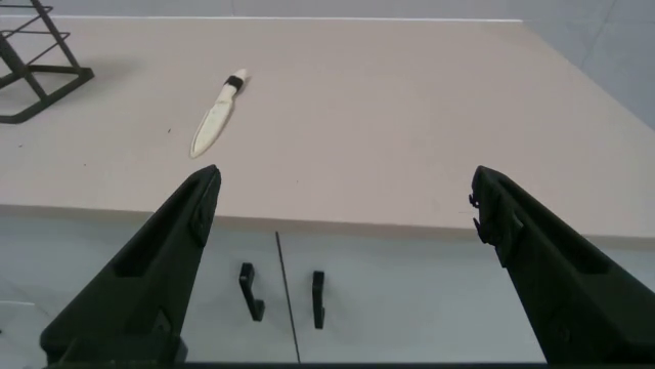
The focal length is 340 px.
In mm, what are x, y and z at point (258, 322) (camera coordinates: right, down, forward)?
(-89, 185, 452)

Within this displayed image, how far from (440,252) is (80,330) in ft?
0.94

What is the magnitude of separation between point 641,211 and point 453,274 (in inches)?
6.76

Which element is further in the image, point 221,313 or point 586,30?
point 586,30

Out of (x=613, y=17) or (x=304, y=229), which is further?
(x=613, y=17)

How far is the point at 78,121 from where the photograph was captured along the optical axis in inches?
16.55

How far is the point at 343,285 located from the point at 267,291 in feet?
0.31

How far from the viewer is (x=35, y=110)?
0.43 m

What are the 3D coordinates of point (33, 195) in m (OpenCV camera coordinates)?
(-0.287, 0.009, 0.328)

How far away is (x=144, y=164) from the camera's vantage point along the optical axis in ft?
1.17

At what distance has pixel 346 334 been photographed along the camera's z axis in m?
0.45

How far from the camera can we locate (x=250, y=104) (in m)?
0.44

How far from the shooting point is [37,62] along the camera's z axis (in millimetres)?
553

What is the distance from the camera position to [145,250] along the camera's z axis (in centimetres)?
8.4

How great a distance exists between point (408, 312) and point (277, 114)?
0.932 ft

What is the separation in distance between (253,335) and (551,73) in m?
0.59

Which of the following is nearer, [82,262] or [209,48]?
[82,262]

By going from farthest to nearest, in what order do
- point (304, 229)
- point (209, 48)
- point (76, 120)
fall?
point (209, 48) → point (76, 120) → point (304, 229)

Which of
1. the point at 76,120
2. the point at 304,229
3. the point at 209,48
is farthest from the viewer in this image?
the point at 209,48

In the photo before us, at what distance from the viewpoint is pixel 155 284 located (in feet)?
0.24

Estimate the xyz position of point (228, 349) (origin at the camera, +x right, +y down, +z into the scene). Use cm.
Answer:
(-15.0, 25.6, 52.4)

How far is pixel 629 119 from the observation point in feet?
1.32

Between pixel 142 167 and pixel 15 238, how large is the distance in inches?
5.94
